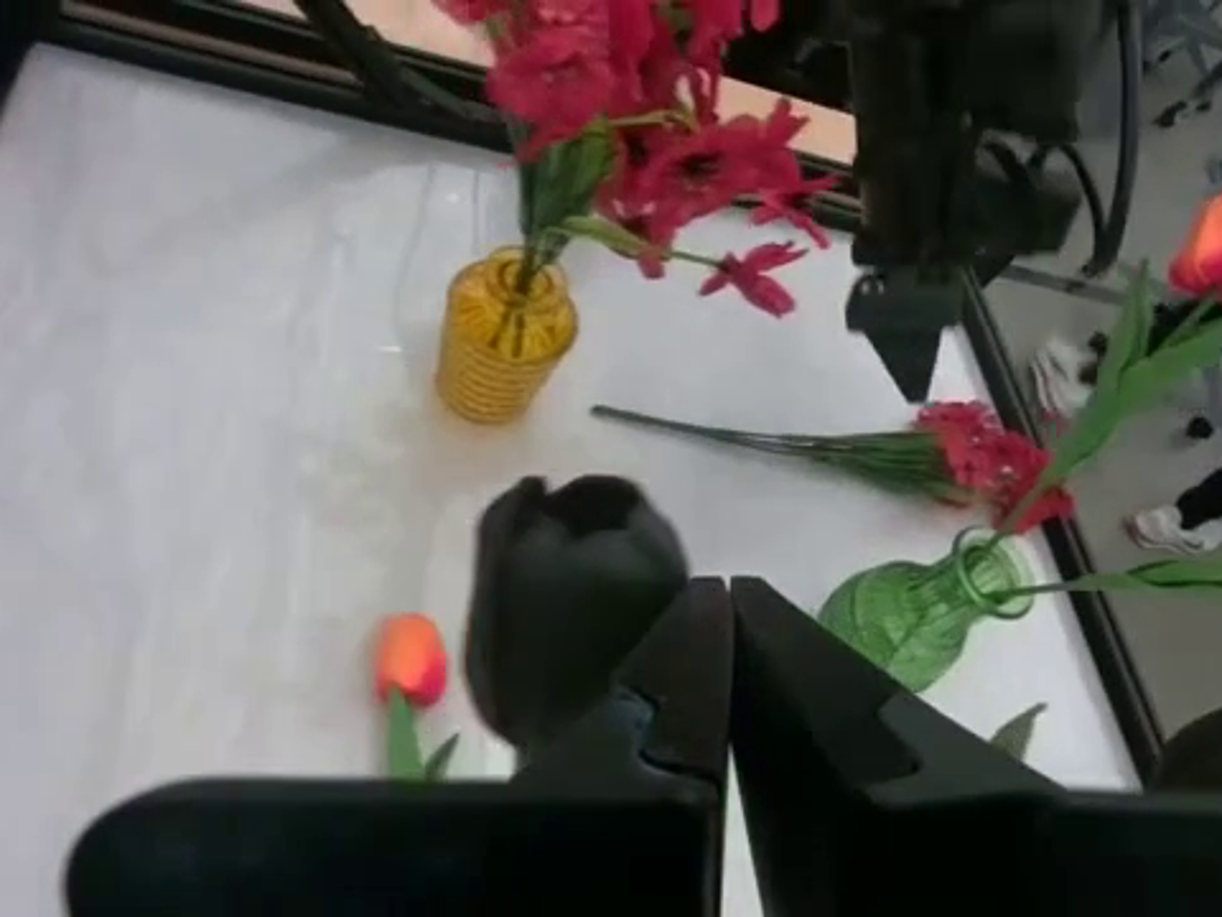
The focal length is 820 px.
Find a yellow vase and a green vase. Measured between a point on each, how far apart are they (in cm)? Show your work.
Yellow vase: pixel (505, 329), depth ≈ 43.7 cm
Green vase: pixel (899, 612), depth ≈ 43.9 cm
Offset across the image ≈ 26.0 cm
Depth offset = 43.9 − 43.7 = 0.2 cm
Straight-line distance = √(offset across the image² + depth offset²) = √(26.0² + 0.2²) = 26.0 cm
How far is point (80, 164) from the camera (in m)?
0.475
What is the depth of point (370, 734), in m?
0.384
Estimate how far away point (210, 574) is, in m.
0.391
